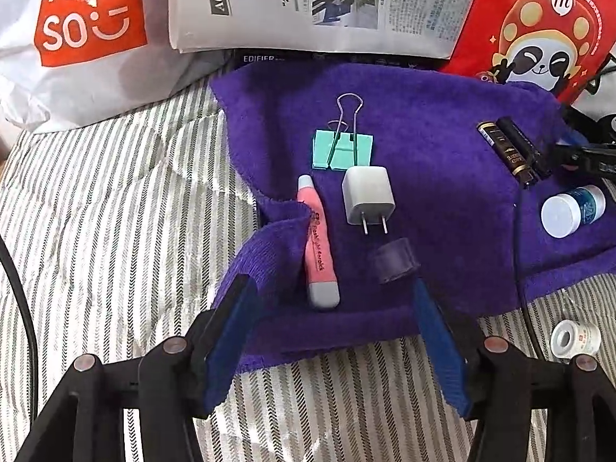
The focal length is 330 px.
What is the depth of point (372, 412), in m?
0.148
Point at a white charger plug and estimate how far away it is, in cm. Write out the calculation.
Location: (368, 196)
Endpoints: (364, 166), (372, 223)
Size in the image = sqrt((372 - 364)^2 + (223 - 166)^2) = 58 px
Real size: about 3.6 cm
Depth = focal length * real size / size in the image = 330 * 3.6 / 58 = 20.5 cm
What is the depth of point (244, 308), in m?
0.097
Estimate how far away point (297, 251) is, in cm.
17.3
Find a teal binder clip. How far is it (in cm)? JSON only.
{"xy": [344, 148], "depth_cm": 22.5}
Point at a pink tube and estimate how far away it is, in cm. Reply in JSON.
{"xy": [324, 294], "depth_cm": 16.5}
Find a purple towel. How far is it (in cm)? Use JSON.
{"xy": [453, 189], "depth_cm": 24.3}
